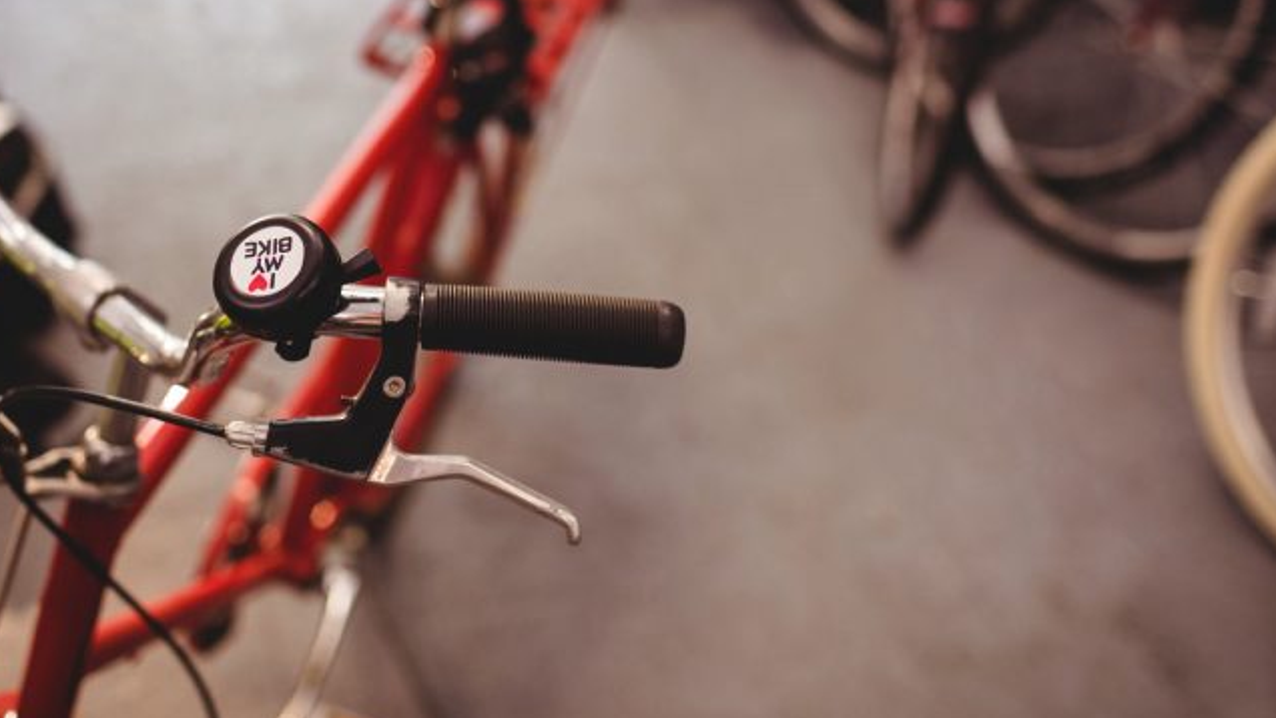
I'd like to know the width of the black handlebar grip at <552, 325>. (Unit: centimeters) Reply in plain English. The breadth of the black handlebar grip at <552, 325> is about 2.8cm.
wondering how long the brake lever at <402, 468> is
(Unit: centimeters) Reply in plain English. End to end, the brake lever at <402, 468> spans about 16.1cm.
Sanity check: how long is the chrome brake lever at <474, 474> really, in centimeters? Reply in plain English. The physical length of the chrome brake lever at <474, 474> comes to roughly 9.3cm.
What's the biggest dimension of the black handlebar grip at <552, 325>, in centimeters? Reply in plain English. The length of the black handlebar grip at <552, 325> is about 11.3cm.
